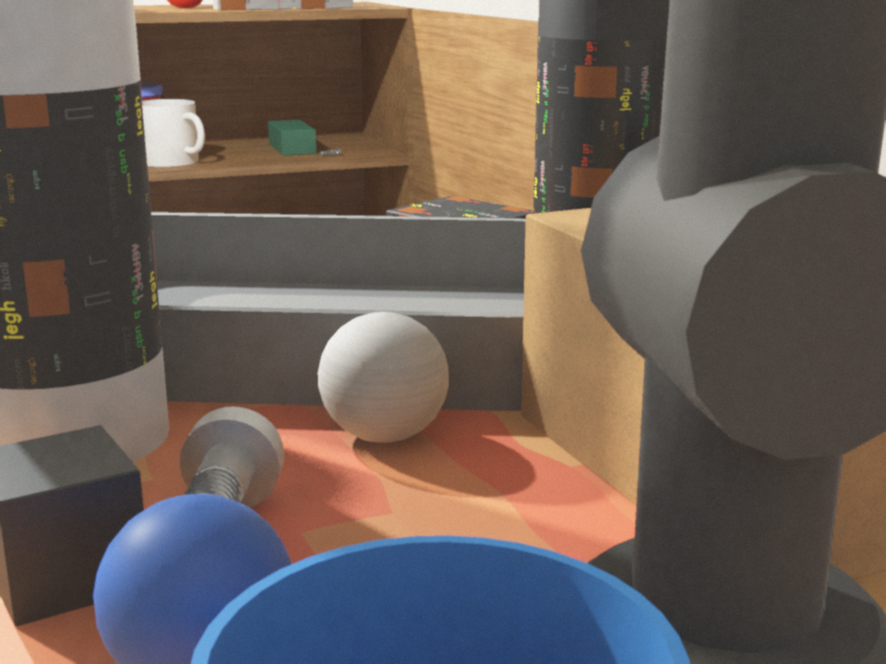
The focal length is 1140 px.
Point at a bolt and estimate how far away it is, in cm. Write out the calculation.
Pixel: (233, 456)
Opposite edges: (184, 445), (282, 465)
Size in the image = √((282 - 184)² + (465 - 445)²) = 100 px
Actual size ≈ 3.8 cm
Depth = focal length · actual size / size in the image = 1140 · 3.8 / 100 = 43.3 cm
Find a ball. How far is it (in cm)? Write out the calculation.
Pixel: (383, 377)
Opposite edges: (318, 377), (448, 377)
Size in the image = 448 - 318 = 130 px
Actual size ≈ 5.5 cm
Depth = focal length · actual size / size in the image = 1140 · 5.5 / 130 = 48.2 cm
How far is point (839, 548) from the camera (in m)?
0.384
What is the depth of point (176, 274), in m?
0.736
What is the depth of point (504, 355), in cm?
52.7
